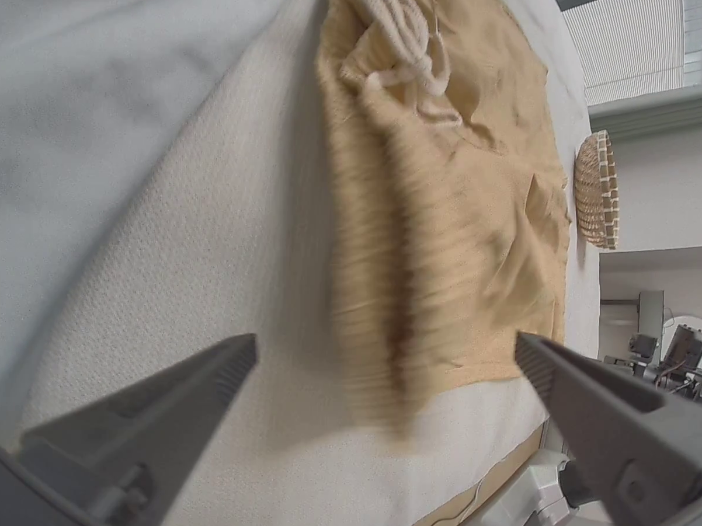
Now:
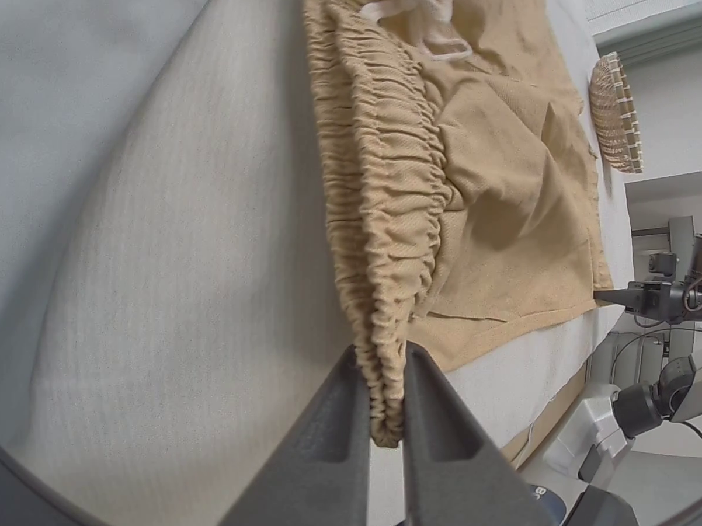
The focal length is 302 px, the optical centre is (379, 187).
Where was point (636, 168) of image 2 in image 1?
[610, 245]
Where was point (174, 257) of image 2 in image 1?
[164, 311]
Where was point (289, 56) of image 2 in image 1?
[294, 131]
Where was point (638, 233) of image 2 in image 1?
[606, 302]
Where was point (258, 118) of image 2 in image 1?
[257, 191]
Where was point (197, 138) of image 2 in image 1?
[198, 204]
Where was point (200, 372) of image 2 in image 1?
hidden
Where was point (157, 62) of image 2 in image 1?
[172, 136]
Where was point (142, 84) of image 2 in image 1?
[156, 156]
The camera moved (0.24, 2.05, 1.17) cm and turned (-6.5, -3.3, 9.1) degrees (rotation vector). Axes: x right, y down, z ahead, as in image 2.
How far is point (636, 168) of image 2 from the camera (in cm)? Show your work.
In image 1: (610, 245)
Lens distortion: too large to triangulate
Depth by eye ≈ 51.7 cm
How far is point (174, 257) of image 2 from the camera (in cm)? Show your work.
In image 1: (164, 311)
Lens distortion: too large to triangulate
Depth by eye ≈ 7.9 cm
